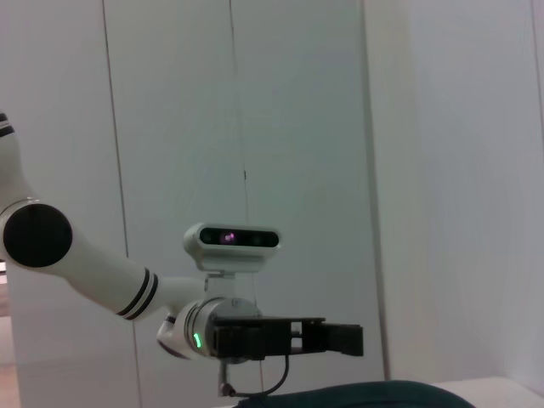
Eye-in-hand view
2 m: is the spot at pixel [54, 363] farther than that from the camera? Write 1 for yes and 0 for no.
0
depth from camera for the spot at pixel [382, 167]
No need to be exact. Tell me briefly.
Depth: 1.5 m.
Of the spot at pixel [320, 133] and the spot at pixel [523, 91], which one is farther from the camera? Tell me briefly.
The spot at pixel [320, 133] is the more distant one.
